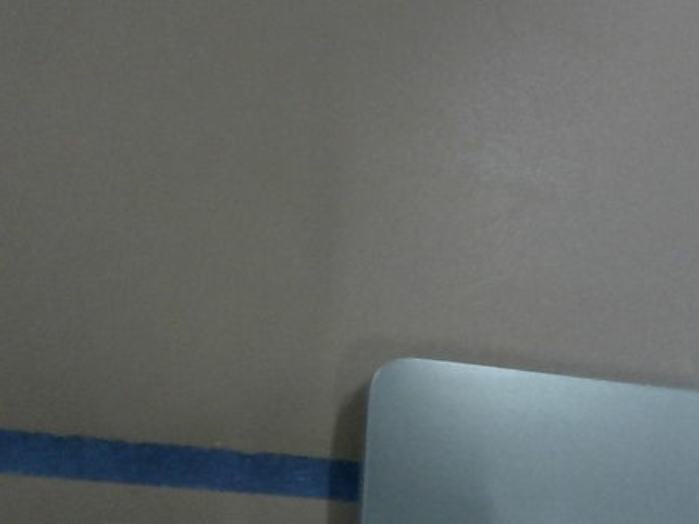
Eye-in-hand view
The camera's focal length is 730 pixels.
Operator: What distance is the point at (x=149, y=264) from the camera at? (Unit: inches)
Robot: 7.4in
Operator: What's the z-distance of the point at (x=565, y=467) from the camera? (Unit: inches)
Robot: 7.5in
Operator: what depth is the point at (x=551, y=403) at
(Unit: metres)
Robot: 0.194m
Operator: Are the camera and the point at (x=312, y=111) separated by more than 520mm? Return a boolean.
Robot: false
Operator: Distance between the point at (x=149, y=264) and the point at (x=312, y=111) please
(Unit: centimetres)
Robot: 6.4cm
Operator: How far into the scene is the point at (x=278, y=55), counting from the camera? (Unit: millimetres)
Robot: 215mm
